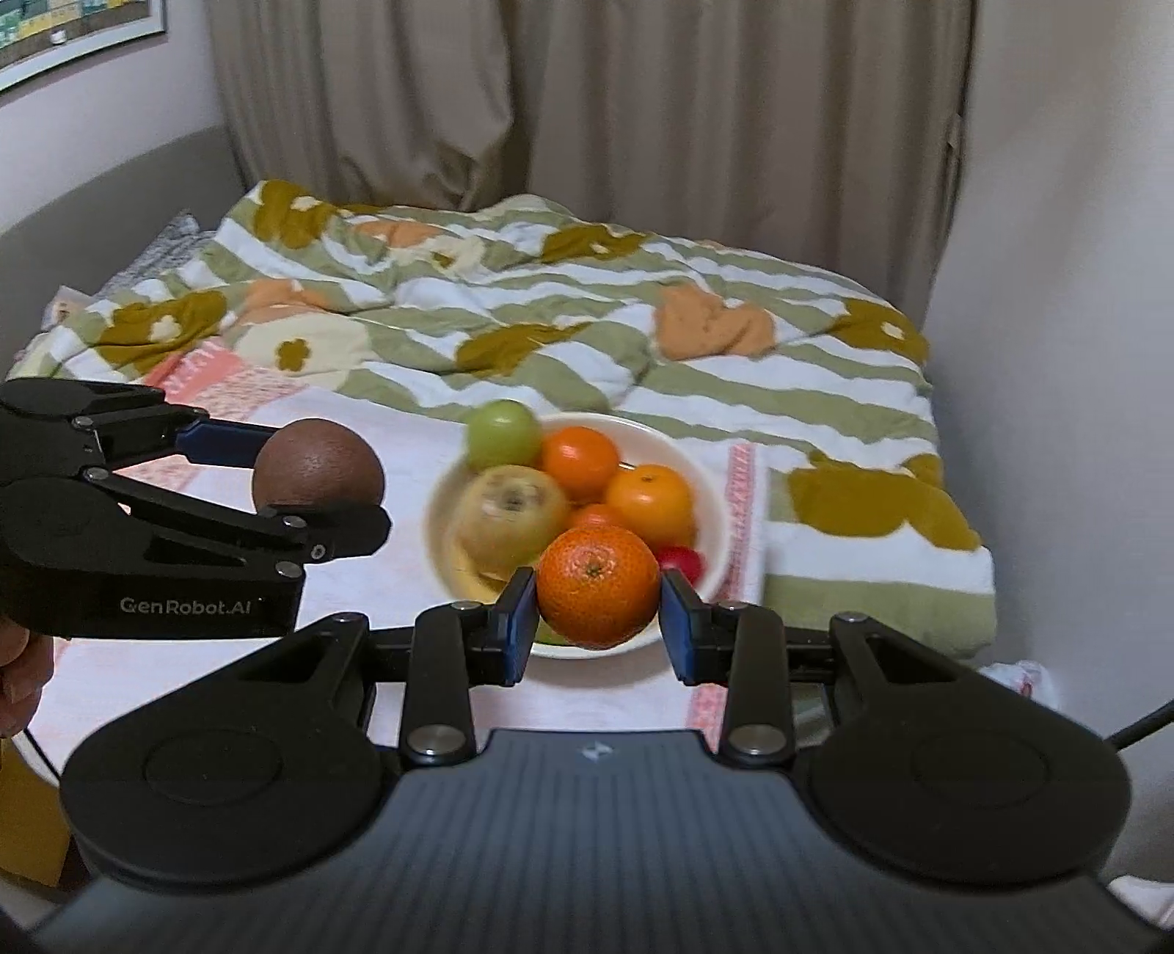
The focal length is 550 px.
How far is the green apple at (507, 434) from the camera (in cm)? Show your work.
Actual size ≈ 5.4 cm
Opposite edges: (464, 439), (542, 430)
Size in pixels = √((542 − 464)² + (439 − 430)²) = 79 px
Depth = focal length × actual size ÷ size in pixels = 550 × 5.4 ÷ 79 = 37.6 cm
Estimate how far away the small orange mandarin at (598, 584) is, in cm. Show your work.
Actual size ≈ 3.2 cm
Opposite edges: (598, 525), (598, 649)
Size in pixels = 649 − 525 = 124 px
Depth = focal length × actual size ÷ size in pixels = 550 × 3.2 ÷ 124 = 14.2 cm
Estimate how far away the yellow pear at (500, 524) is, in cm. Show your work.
Actual size ≈ 7.0 cm
Opposite edges: (468, 559), (546, 474)
Size in pixels = √((546 − 468)² + (559 − 474)²) = 115 px
Depth = focal length × actual size ÷ size in pixels = 550 × 7.0 ÷ 115 = 33.5 cm
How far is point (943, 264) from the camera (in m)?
1.04
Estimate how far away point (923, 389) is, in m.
0.80
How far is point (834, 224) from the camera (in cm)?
125.3
